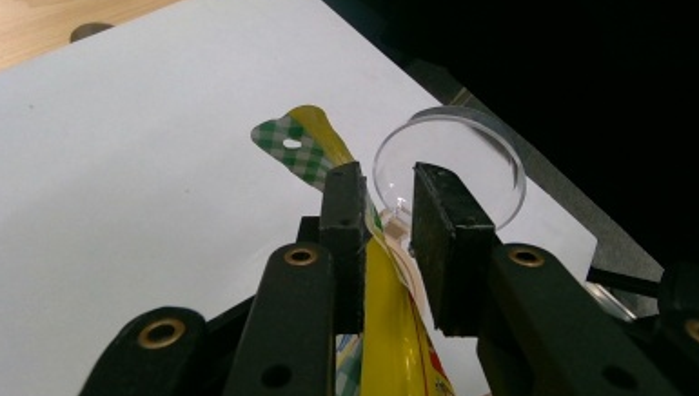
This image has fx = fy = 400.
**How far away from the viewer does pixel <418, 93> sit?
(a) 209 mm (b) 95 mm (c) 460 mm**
(c) 460 mm

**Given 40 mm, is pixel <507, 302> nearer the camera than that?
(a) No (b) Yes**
(a) No

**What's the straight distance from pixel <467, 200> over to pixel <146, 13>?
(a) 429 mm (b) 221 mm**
(a) 429 mm

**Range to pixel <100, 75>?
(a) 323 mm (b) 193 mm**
(a) 323 mm

